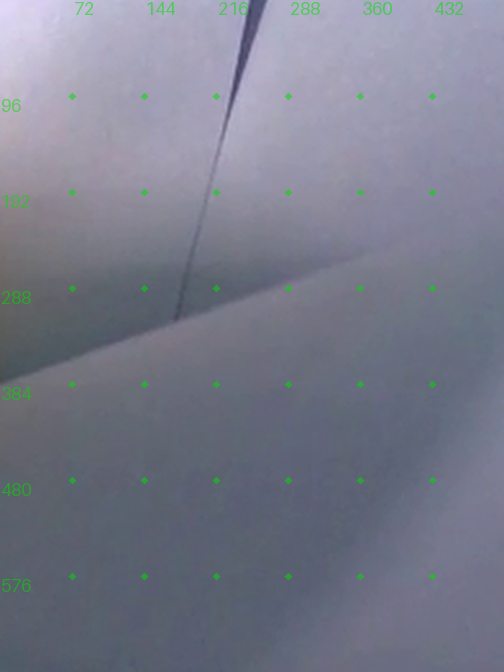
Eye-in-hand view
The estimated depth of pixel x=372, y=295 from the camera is 3.0 inches.
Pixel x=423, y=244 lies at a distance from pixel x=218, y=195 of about 0.7 inches.
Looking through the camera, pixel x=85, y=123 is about 3.6 inches away.
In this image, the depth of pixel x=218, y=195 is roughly 3.3 inches.
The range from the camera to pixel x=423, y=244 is 3.0 inches.
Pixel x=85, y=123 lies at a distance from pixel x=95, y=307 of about 0.6 inches.
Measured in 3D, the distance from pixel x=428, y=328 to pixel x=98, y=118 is 1.4 inches.
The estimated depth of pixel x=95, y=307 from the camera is 3.5 inches.
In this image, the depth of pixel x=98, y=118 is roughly 3.6 inches.
